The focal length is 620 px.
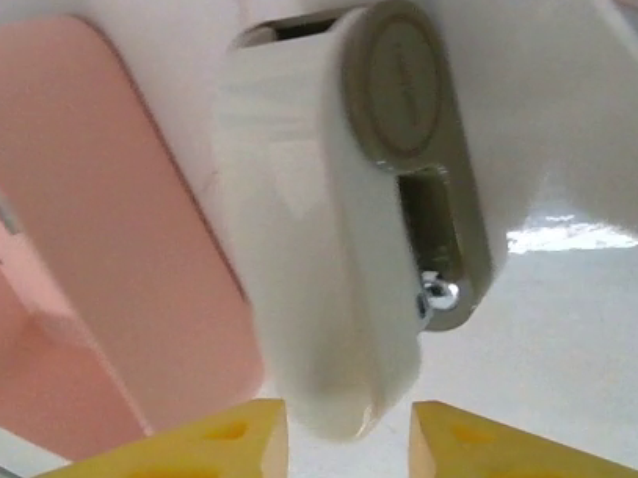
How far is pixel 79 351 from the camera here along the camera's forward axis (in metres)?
0.272

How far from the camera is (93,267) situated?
13.5 centimetres

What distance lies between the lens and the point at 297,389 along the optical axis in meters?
0.100

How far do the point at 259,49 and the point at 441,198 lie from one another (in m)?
0.037

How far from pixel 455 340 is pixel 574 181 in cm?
5.0

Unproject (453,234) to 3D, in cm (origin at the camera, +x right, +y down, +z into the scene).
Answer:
(2.2, -0.1, 10.2)

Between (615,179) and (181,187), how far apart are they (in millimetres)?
105

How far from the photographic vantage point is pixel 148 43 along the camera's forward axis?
0.457 feet

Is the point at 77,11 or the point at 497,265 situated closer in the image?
the point at 497,265

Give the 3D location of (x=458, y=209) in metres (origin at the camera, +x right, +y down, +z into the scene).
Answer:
(0.023, -0.005, 0.101)

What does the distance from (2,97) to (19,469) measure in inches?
21.55

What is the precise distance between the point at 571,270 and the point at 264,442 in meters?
0.061

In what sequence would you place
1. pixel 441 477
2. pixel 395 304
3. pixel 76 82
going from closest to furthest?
pixel 441 477 → pixel 395 304 → pixel 76 82

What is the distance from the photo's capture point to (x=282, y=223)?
89 mm

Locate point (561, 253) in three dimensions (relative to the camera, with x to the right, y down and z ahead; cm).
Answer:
(4.2, 0.2, 10.4)

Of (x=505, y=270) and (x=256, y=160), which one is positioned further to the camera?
(x=505, y=270)

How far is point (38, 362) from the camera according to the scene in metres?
0.282

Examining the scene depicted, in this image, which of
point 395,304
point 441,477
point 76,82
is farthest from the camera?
point 76,82

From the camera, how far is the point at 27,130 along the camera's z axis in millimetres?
127

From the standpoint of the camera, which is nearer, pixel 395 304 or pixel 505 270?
pixel 395 304

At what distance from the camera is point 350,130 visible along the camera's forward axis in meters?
0.084

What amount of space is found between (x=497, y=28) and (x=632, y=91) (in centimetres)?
2.1

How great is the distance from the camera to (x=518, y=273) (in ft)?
0.369
